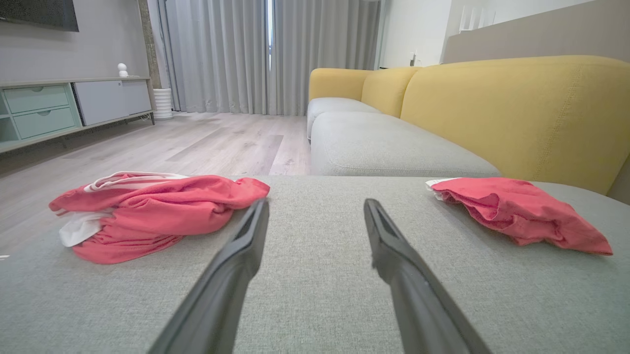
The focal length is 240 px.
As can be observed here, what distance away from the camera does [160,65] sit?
3221 millimetres

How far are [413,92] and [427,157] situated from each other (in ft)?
3.15

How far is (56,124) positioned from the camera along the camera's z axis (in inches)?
60.82

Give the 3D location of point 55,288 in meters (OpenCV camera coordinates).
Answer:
(-0.249, 0.098, 0.216)

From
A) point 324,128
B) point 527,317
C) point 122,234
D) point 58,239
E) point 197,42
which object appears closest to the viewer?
point 527,317

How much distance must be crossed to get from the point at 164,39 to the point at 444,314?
14.110 feet

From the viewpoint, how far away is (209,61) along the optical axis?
3.35m

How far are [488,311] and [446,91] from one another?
1.17 m

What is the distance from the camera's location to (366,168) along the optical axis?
67.8cm

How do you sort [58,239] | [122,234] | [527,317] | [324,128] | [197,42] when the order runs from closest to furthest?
1. [527,317]
2. [122,234]
3. [58,239]
4. [324,128]
5. [197,42]

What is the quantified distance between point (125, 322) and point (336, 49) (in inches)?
149.70

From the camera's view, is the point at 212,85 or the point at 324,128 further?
the point at 212,85

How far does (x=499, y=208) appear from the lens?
0.27 m

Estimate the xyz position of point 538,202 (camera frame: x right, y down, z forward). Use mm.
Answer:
(268, 18, 279)

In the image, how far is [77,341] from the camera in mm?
174

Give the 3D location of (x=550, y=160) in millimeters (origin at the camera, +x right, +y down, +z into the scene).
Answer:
(666, -78, 655)

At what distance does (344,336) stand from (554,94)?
852 mm

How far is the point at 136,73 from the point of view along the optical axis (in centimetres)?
275.8

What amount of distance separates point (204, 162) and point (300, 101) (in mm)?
2356

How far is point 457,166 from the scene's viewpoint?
0.70 meters

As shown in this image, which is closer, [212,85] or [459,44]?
[459,44]

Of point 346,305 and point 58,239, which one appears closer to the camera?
point 346,305

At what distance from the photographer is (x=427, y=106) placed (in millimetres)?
1305
